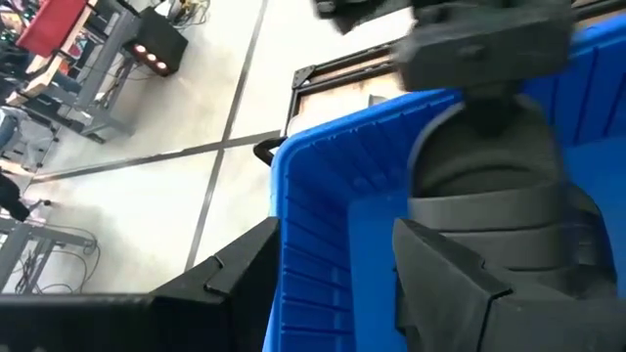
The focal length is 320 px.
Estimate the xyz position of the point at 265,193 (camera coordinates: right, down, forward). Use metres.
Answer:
(-0.297, 0.087, 1.914)

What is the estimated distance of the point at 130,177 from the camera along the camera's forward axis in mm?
2834

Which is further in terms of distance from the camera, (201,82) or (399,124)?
(201,82)

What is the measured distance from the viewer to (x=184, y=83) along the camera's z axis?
3057 mm

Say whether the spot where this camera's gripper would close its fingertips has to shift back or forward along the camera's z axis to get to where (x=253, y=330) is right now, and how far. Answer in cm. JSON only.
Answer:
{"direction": "back", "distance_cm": 3.9}

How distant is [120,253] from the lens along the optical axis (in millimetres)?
2416

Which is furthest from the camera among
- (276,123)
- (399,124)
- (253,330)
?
(276,123)

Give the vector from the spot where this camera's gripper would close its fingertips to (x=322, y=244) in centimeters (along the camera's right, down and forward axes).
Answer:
(0.0, 7.5, 34.0)

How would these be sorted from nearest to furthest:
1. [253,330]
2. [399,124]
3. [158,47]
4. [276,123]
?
1. [253,330]
2. [399,124]
3. [276,123]
4. [158,47]

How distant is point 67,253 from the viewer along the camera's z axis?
9.219 ft

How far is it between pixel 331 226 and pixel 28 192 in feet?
16.38

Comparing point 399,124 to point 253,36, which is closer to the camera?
point 399,124

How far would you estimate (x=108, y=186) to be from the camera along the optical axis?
2.99 meters

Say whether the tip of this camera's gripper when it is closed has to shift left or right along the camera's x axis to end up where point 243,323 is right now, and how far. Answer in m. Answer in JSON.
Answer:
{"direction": "left", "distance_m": 0.024}

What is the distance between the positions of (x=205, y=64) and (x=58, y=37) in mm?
1138

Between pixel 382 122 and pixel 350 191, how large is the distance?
16.4cm

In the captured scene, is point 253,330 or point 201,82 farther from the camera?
point 201,82

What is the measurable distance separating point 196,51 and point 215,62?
1.504ft

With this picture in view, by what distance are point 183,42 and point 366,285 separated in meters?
3.55

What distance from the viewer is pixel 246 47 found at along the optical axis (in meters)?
2.77

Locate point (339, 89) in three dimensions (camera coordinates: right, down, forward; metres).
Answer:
(0.056, -0.200, 0.713)

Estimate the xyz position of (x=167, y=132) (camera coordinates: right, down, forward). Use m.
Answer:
(-1.314, -0.412, 2.822)

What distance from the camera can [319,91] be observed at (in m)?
0.74

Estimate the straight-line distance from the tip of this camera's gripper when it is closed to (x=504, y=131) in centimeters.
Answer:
16.6

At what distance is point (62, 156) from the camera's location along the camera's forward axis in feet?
12.67

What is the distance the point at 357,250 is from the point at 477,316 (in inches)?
17.78

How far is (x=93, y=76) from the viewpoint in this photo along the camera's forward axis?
283.7 centimetres
